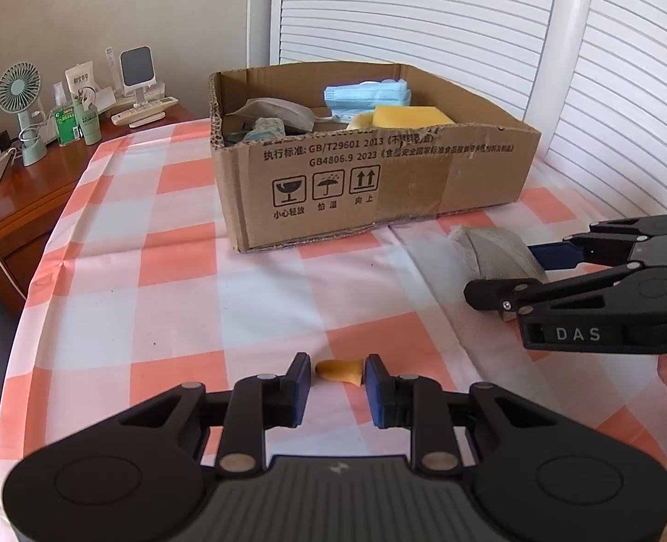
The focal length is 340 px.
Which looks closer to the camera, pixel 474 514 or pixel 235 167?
pixel 474 514

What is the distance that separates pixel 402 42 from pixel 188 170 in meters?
0.50

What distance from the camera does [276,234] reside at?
0.22 m

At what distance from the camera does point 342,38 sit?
64.7cm

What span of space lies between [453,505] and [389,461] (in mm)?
16

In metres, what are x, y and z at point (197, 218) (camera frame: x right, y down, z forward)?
(-0.105, -0.040, 0.250)

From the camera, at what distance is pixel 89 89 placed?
42.7 centimetres

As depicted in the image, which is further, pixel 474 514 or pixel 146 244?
pixel 146 244

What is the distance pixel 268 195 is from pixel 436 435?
0.16 m

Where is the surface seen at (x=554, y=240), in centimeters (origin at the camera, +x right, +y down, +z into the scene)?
(19.3, -2.8, 25.8)

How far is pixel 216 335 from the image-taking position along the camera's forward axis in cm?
18.0

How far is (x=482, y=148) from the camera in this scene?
225 millimetres

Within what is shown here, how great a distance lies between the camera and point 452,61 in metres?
0.49

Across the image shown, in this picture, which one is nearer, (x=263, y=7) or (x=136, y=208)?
(x=136, y=208)

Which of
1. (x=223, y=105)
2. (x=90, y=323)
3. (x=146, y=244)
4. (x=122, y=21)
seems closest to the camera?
(x=90, y=323)

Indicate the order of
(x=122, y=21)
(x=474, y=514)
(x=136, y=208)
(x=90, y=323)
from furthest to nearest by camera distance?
(x=122, y=21) → (x=136, y=208) → (x=90, y=323) → (x=474, y=514)

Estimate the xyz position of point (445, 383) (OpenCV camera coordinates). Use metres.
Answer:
(0.057, 0.057, 0.164)

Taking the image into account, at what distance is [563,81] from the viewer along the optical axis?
0.33 metres

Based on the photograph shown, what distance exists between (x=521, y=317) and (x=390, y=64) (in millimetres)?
393

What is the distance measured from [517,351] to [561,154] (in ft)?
1.22

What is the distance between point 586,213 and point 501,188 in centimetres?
13.4

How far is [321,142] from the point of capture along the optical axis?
0.600ft

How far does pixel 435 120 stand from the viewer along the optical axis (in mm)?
286
